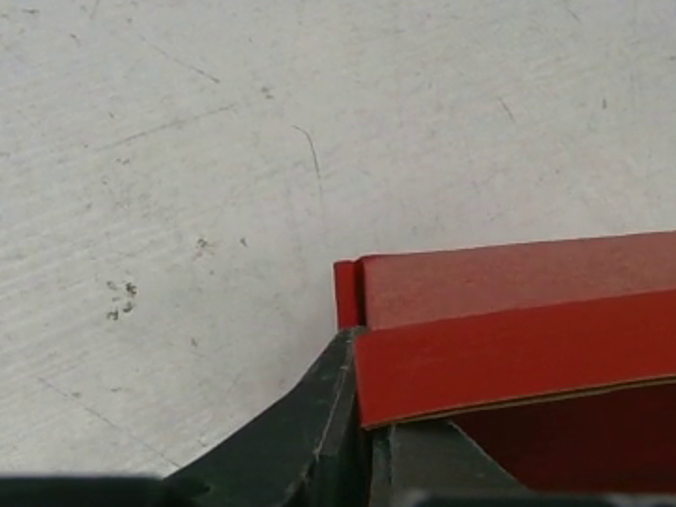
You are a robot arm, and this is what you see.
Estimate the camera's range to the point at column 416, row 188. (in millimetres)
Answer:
~229 mm
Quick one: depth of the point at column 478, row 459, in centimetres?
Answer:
~8.4 cm
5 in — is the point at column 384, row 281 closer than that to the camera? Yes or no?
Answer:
no
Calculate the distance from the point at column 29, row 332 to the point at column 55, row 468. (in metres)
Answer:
~0.037 m
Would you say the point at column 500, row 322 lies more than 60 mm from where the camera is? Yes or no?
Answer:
yes
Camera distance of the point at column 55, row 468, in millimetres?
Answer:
~187 mm
